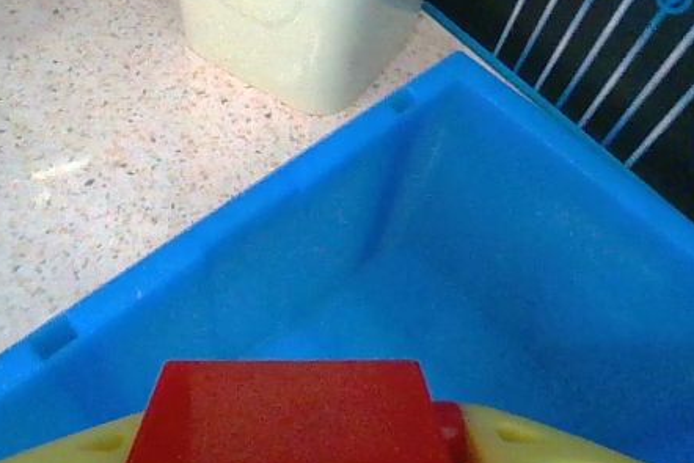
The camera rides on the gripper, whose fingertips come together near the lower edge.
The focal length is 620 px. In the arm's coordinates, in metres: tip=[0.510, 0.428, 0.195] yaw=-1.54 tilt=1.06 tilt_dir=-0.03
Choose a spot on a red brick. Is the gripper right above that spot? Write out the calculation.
Red brick: pixel (278, 460)
Spot straight below the gripper: (305, 443)
Error right in the picture ≈ -0.005 m
Error up in the picture ≈ -0.008 m
Picture right, in the arm's axes = (cos(yaw), sin(yaw)) = (cos(-1.54), sin(-1.54)) = (0.031, -1.000)
Picture up, in the arm's axes = (-sin(yaw), cos(yaw)) = (1.000, 0.031)
Move = error right * picture right + error up * picture up = -0.005 * (0.031, -1.000) + (-0.008) * (1.000, 0.031) = (-0.008, 0.005) m
New position = tip + move = (0.510, 0.428) + (-0.008, 0.005) = (0.502, 0.433) m
Length of the move = sqrt((-0.008)^2 + 0.005^2) = 0.009 m
Lined up (within 0.02 m)? 0.009 < 0.02, so yes
